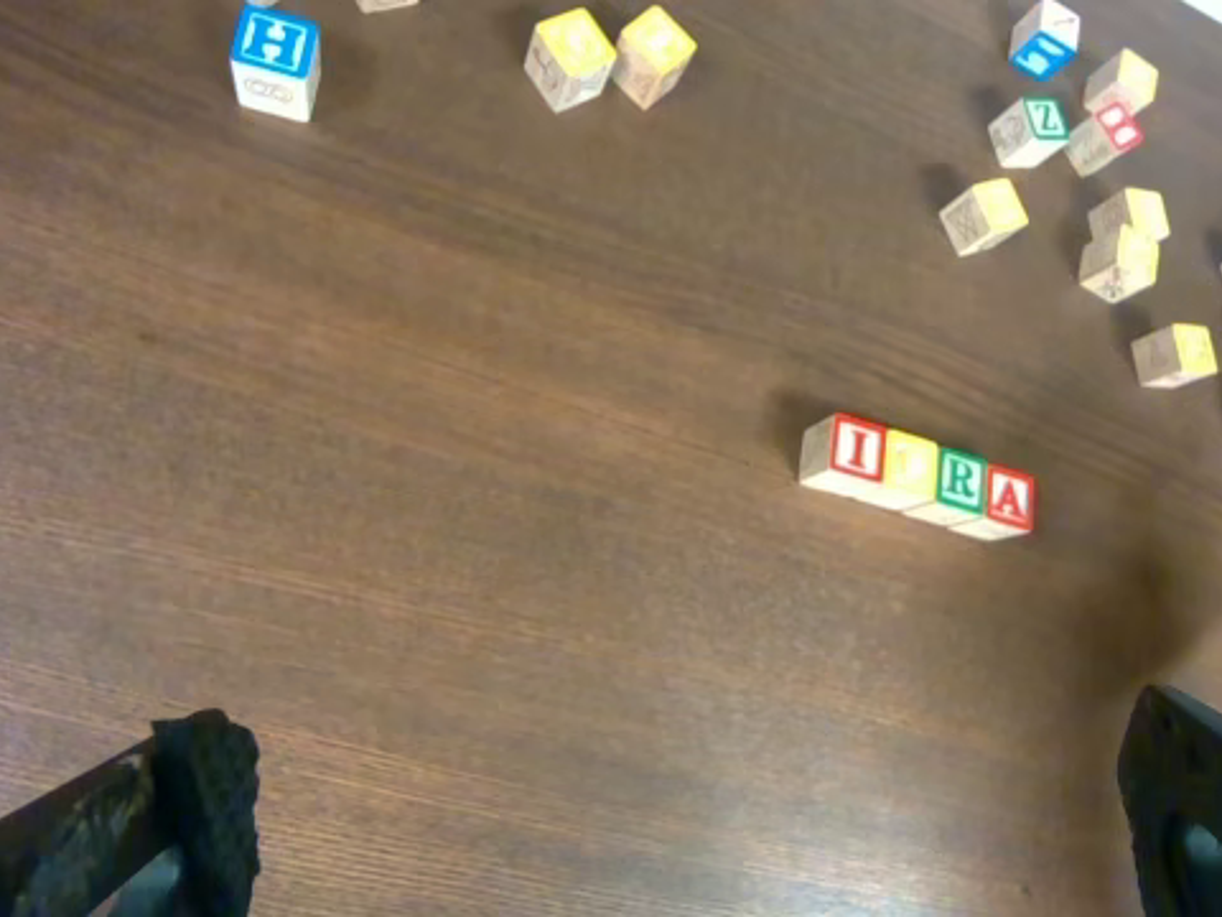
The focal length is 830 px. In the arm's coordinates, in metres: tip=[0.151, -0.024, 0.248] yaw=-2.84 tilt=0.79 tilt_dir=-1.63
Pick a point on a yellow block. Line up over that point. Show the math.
Yellow block: pixel (579, 47)
Going straight down, the gripper lands at: (438, 704)
Gap right in the picture ≈ 0.038 m
Gap up in the picture ≈ 0.304 m
Picture right, in the arm's axes = (cos(yaw), sin(yaw)) = (cos(-2.84), sin(-2.84)) = (-0.955, -0.297)
Picture up, in the arm's axes = (-sin(yaw), cos(yaw)) = (0.297, -0.955)
Move = gap right · picture right + gap up · picture up = 0.038 · (-0.955, -0.297) + 0.304 · (0.297, -0.955) = (0.054, -0.302) m
Goal = tip + move = (0.151, -0.024) + (0.054, -0.302) = (0.205, -0.326) m
Length of the move = √(0.054² + (-0.302)²) = 0.307 m
Already lined up (within 0.02 m)? 0.307 ≥ 0.02, so no
